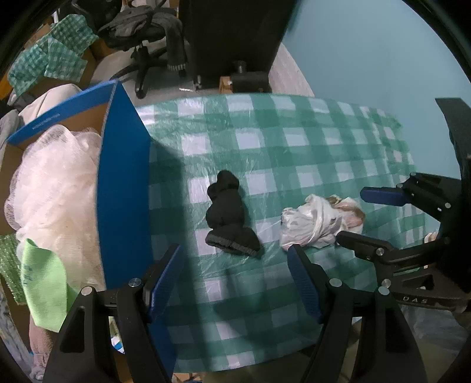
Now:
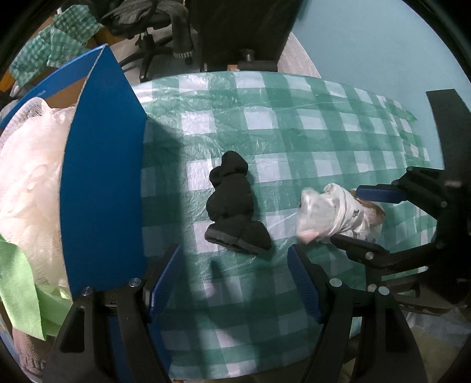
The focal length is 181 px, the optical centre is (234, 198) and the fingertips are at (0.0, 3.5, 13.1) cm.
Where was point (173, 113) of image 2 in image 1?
[174, 135]
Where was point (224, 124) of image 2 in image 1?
[218, 145]
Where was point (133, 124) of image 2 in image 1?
[140, 147]
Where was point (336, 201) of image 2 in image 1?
[314, 213]
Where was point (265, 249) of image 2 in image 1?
[255, 250]
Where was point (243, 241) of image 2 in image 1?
[236, 243]
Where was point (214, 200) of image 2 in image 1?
[212, 211]
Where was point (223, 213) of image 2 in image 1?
[220, 222]
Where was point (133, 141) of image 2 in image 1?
[141, 161]
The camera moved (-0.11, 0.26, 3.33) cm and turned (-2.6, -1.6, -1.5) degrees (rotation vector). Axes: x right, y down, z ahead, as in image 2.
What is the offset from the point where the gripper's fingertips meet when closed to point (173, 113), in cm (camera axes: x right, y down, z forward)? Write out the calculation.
Same point in image 1: (174, 135)
Lens distortion: too large to triangulate
Depth ≈ 17.7 cm
Right of the camera ≈ -6.7 cm
Down from the camera ≈ -9.5 cm
Offset = (right, down, depth) − fingertips = (-6.7, -9.5, 17.7) − (0.0, 3.5, 13.1) = (-6.7, -13.0, 4.6) cm
Would the fingertips close on that exact spot? no
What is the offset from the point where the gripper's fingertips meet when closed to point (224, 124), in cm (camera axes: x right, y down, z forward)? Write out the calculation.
Same point in image 1: (218, 145)
Lens distortion: too large to triangulate
Depth ≈ 18.1 cm
Right of the camera ≈ -1.1 cm
Down from the camera ≈ -7.9 cm
Offset = (right, down, depth) − fingertips = (-1.1, -7.9, 18.1) − (0.0, 3.5, 13.1) = (-1.1, -11.4, 5.0) cm
Would the fingertips close on that exact spot? no
